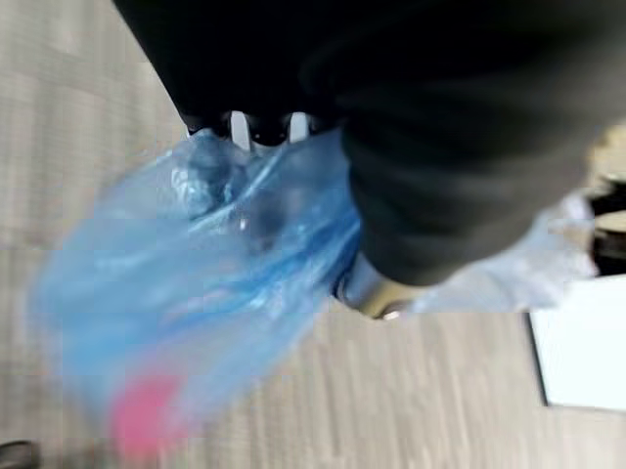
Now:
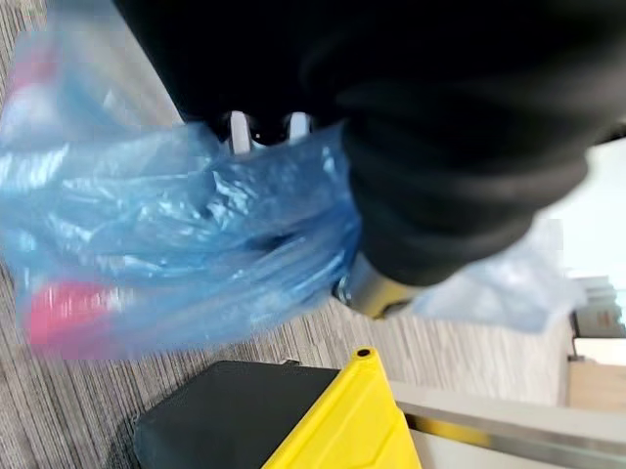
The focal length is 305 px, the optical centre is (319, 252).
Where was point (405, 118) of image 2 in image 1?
on the gripper
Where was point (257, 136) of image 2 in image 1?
on the gripper
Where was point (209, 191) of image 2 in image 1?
moved
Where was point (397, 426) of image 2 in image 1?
out of view
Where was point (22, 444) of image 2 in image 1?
out of view
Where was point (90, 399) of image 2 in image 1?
out of view
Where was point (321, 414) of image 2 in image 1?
out of view
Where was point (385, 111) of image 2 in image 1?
on the gripper
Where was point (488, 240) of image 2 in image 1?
on the gripper
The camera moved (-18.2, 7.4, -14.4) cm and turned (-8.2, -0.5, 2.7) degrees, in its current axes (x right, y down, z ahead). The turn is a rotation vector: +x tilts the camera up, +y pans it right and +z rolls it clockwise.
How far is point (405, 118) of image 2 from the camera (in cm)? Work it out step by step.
In image 1: it moves with the camera, so can't triangulate
Depth by eye ≈ 5.4 cm
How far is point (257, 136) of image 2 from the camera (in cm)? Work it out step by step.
In image 1: it moves with the camera, so can't triangulate
Depth by eye ≈ 10.7 cm
